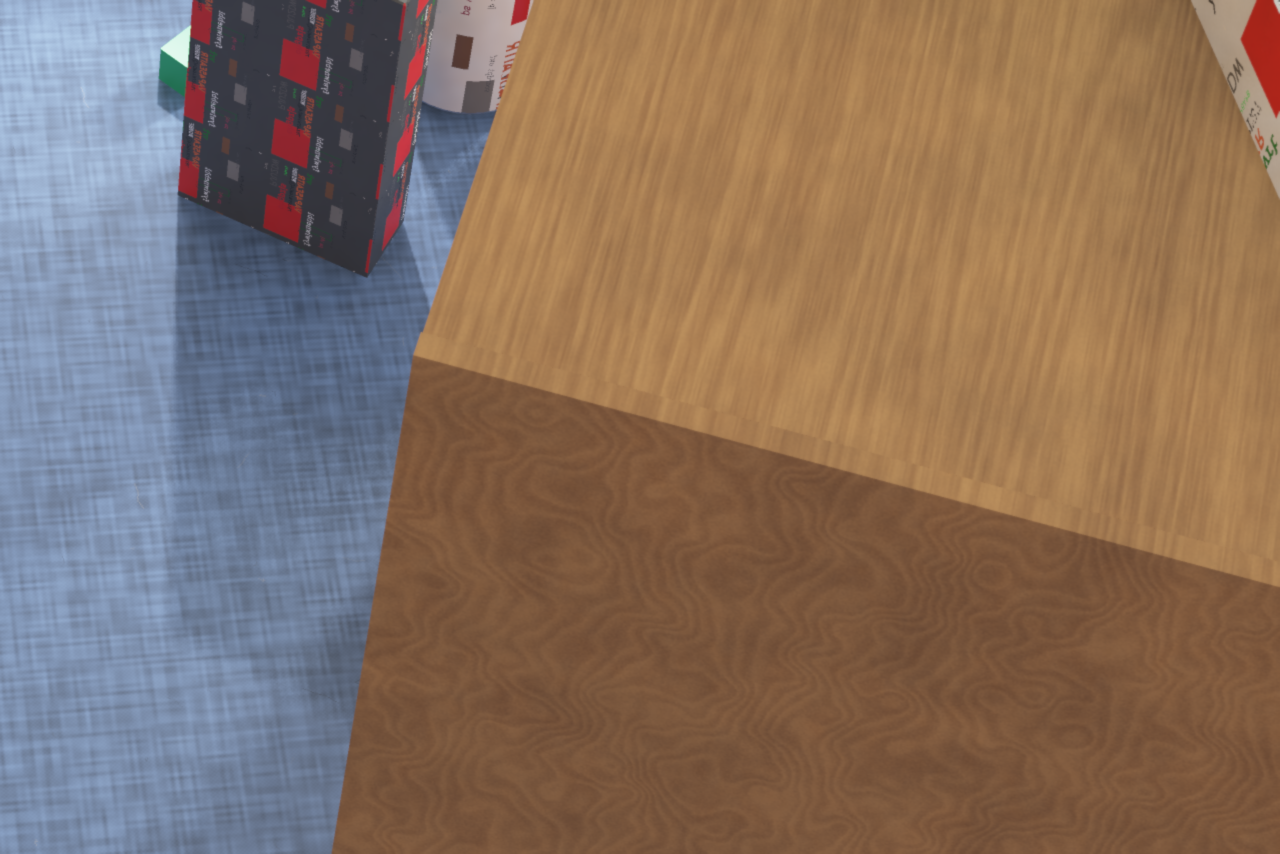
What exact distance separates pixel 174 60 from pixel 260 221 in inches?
3.78

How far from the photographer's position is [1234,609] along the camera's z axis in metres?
1.030

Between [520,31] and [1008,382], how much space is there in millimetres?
700

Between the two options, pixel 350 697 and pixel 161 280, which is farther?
pixel 161 280

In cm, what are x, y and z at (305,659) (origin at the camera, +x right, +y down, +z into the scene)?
(-14.2, 9.9, 154.8)

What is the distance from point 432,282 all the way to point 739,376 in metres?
0.662

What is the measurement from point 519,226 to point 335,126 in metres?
0.567

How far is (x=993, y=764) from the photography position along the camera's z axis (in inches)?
43.85

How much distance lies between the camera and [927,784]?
1.130m

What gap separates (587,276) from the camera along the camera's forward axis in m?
1.048

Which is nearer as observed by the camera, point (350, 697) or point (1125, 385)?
point (1125, 385)

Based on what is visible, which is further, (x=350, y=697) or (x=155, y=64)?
(x=155, y=64)

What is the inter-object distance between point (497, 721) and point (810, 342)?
0.609ft

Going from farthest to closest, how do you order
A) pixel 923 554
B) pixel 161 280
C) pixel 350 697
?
pixel 161 280, pixel 350 697, pixel 923 554

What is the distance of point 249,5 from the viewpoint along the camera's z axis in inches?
61.95

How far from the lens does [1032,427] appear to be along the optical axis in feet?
3.409

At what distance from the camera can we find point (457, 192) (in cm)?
171.7

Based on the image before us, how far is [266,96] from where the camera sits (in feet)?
5.291

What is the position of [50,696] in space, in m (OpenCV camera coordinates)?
(-0.245, 0.112, 1.519)

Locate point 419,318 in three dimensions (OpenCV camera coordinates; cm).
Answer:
(-10.1, -5.0, 166.8)

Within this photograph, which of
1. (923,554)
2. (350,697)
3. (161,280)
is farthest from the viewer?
(161,280)

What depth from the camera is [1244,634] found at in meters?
1.037

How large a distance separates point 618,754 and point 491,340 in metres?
0.183
